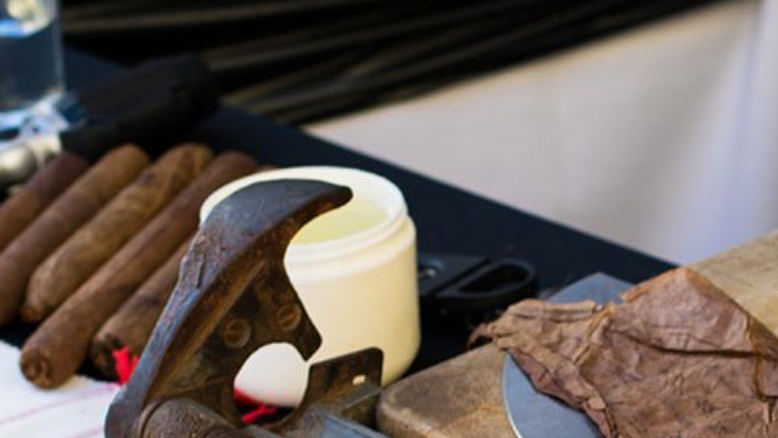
Q1. narrower than 0.2 metres, the white plastic jar at (341, 281)?
A1. yes

Q2. Depth reading at the white plastic jar at (341, 281)?
A2. The estimated depth of the white plastic jar at (341, 281) from the camera is 1.3 metres.

